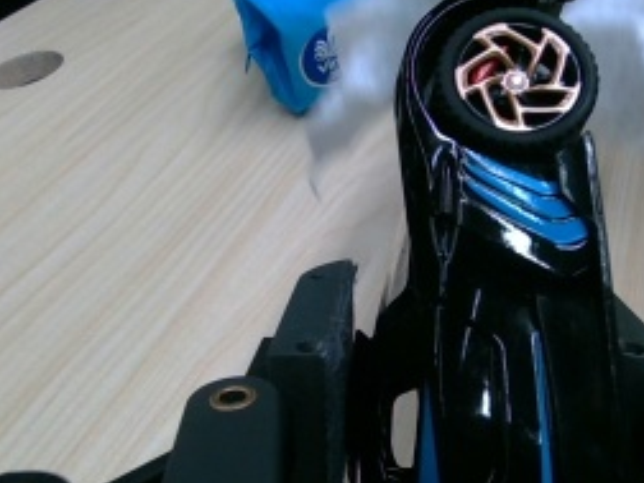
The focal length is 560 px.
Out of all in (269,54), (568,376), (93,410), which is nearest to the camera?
(568,376)

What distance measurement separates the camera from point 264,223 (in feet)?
0.812

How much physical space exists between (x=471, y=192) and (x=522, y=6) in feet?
0.108

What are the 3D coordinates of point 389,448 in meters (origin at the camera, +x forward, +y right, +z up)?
(0.079, 0.010, -0.030)

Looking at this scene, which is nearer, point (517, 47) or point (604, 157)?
point (517, 47)

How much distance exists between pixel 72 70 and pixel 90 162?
0.111 metres

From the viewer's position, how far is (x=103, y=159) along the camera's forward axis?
304 millimetres

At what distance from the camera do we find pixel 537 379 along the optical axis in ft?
0.219

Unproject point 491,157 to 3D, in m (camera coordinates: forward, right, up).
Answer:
(0.077, 0.024, 0.012)

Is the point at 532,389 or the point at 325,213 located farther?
the point at 325,213

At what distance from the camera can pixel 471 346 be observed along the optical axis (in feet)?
0.232

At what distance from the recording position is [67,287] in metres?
0.241

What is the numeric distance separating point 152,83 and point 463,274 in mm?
322

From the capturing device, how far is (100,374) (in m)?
0.206

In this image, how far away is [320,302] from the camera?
8.9cm

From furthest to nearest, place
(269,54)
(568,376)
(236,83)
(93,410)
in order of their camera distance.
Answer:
(236,83), (269,54), (93,410), (568,376)

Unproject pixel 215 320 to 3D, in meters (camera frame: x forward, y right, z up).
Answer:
(0.214, -0.039, -0.030)

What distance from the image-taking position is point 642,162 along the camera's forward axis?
23.1cm

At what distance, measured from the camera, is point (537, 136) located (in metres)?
0.075

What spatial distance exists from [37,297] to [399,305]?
203mm

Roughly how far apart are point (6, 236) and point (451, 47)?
251 millimetres

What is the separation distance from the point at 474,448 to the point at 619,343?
26 millimetres

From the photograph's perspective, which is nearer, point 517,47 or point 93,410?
point 517,47
